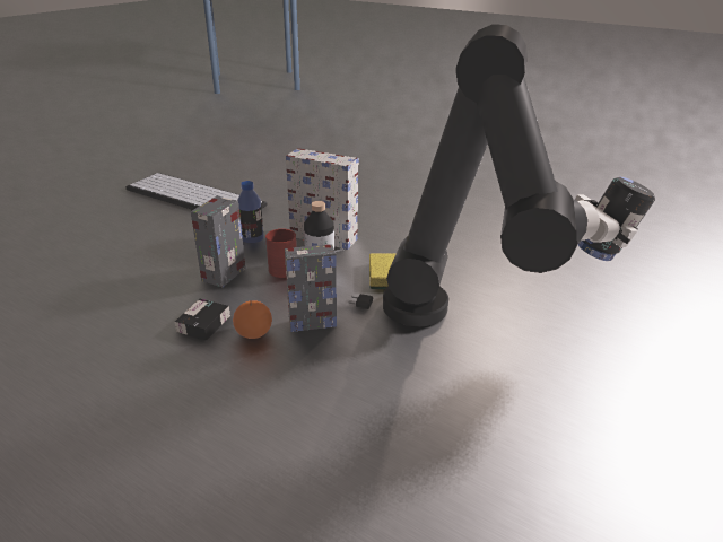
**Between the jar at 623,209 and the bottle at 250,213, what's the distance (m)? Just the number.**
0.85

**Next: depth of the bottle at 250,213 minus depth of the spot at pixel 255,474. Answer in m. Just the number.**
0.56

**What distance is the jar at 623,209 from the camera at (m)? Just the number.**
0.97

